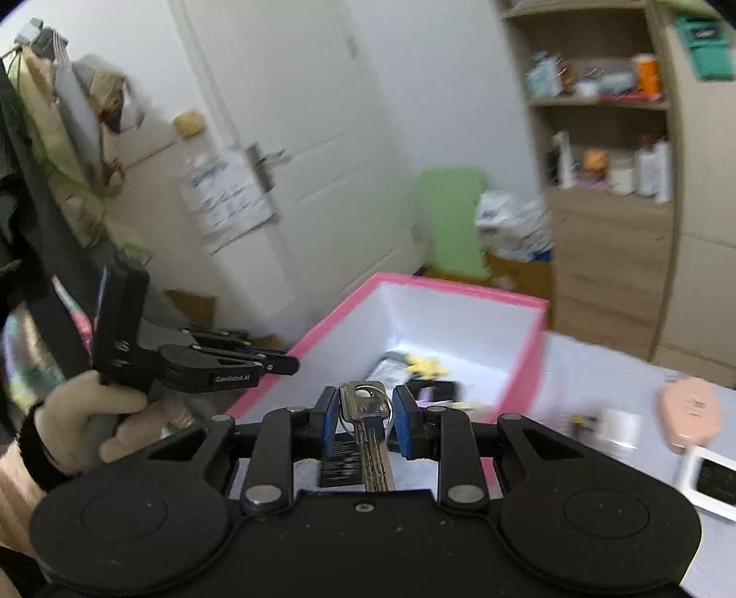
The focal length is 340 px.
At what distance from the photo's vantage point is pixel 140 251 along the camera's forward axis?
785 millimetres

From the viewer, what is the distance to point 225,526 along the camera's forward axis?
0.05 m

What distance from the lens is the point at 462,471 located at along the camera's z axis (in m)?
0.06

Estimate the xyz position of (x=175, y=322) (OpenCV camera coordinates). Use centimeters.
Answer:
(-51.6, 1.0, 84.3)

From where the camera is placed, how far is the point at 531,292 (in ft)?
4.50

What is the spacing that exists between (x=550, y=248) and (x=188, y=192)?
1388 millimetres

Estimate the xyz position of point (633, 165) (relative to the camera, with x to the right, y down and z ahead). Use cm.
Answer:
(81.5, -46.1, 71.7)

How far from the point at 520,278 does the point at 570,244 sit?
395mm

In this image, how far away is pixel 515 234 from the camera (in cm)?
125.5

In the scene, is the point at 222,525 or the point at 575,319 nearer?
the point at 222,525

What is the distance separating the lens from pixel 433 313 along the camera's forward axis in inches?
14.82

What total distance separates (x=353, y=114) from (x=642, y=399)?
1.56 m

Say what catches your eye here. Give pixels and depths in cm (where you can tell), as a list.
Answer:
- salmon-pink case (688, 412)
- pale grey-lilac tabletop (598, 368): 31.0 cm

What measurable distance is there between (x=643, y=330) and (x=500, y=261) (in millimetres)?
693

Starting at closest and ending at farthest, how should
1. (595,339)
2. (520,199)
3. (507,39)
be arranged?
1. (507,39)
2. (595,339)
3. (520,199)

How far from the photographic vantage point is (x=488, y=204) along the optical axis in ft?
4.21

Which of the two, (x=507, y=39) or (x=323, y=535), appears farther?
(x=507, y=39)

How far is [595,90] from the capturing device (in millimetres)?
661
